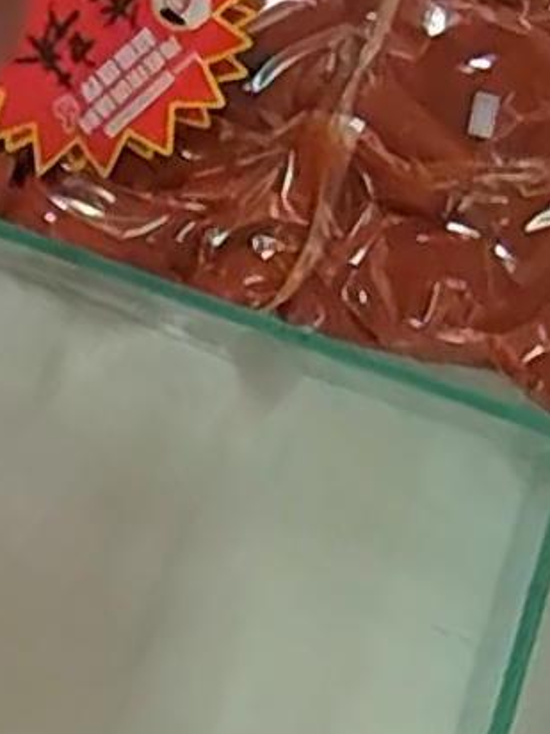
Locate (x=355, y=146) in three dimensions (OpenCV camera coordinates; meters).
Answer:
(0.038, -0.106, 0.540)

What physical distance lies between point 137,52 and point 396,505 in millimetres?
243

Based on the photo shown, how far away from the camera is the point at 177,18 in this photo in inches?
20.84

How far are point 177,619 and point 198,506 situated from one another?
4.9 centimetres

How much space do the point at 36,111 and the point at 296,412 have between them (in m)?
0.188

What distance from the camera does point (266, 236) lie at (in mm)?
540

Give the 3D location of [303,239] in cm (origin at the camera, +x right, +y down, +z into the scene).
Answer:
(1.3, -6.0, 53.8)

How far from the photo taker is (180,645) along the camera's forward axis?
21.71 inches

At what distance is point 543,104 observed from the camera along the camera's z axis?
0.541m

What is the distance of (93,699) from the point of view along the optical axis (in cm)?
55.1

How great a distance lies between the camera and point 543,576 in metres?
0.529

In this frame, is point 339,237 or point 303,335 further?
point 339,237

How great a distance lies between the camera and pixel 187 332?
1.823ft

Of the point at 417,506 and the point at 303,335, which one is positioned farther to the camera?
the point at 417,506

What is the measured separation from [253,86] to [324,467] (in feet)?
0.613

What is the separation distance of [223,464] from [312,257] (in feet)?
0.344

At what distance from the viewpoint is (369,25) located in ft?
1.821

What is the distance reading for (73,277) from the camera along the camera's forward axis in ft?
1.844

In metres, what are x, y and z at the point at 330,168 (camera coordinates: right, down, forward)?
(0.026, -0.095, 0.541)
